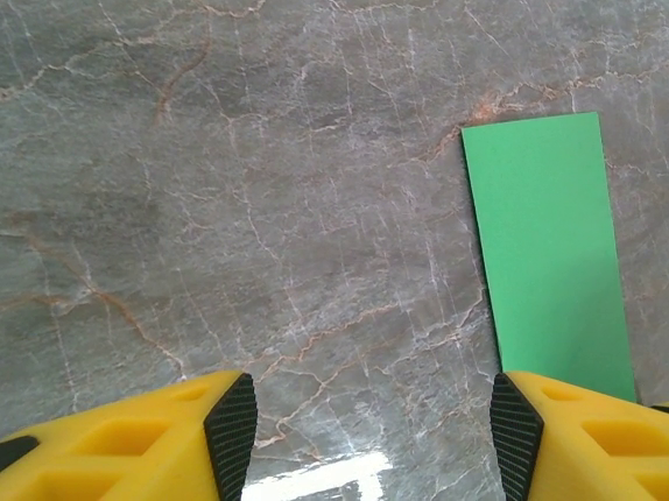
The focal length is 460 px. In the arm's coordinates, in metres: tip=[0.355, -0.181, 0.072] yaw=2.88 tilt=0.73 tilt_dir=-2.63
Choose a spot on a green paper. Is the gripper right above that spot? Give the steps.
Green paper: pixel (537, 171)
Where the gripper would land: (271, 339)
Offset right in the image: about 0.126 m
Offset up in the image: about 0.061 m
Image right, in the arm's axes = (cos(yaw), sin(yaw)) = (cos(2.88), sin(2.88)) = (-0.966, 0.259)
Image up, in the arm's axes = (-sin(yaw), cos(yaw)) = (-0.259, -0.966)
Move = offset right * image right + offset up * image up = 0.126 * (-0.966, 0.259) + 0.061 * (-0.259, -0.966) = (-0.138, -0.026) m
New position = tip + move = (0.355, -0.181) + (-0.138, -0.026) = (0.217, -0.207) m
Distance to move = sqrt((-0.138)^2 + (-0.026)^2) = 0.140 m
Lined up (within 0.02 m)? 0.140 >= 0.02, so no
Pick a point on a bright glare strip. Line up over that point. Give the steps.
Bright glare strip: pixel (317, 478)
Where the gripper would land: (271, 339)
Offset right in the image: about 0.015 m
Offset up in the image: about -0.049 m
Image right, in the arm's axes = (cos(yaw), sin(yaw)) = (cos(2.88), sin(2.88)) = (-0.966, 0.259)
Image up, in the arm's axes = (-sin(yaw), cos(yaw)) = (-0.259, -0.966)
Move = offset right * image right + offset up * image up = 0.015 * (-0.966, 0.259) + (-0.049) * (-0.259, -0.966) = (-0.002, 0.051) m
New position = tip + move = (0.355, -0.181) + (-0.002, 0.051) = (0.353, -0.130) m
Distance to move = sqrt((-0.002)^2 + 0.051^2) = 0.051 m
Lined up before moving (within 0.02 m)? 0.051 >= 0.02, so no
